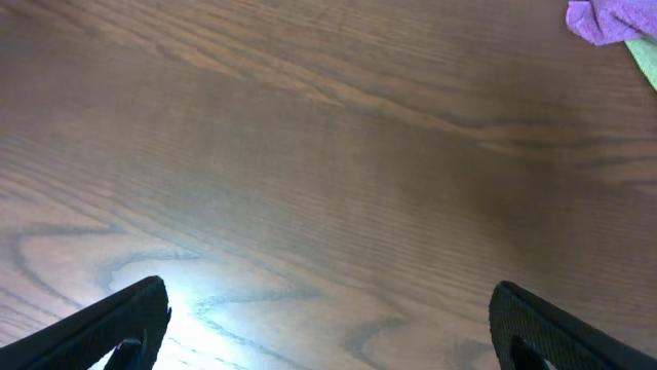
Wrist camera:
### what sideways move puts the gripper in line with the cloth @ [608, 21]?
Right: 11.2in.

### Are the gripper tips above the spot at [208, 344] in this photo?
Yes.

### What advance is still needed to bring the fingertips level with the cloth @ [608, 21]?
11.9in.

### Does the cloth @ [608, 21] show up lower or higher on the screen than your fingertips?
Higher.

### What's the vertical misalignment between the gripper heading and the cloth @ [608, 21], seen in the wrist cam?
Up: 3.2in.

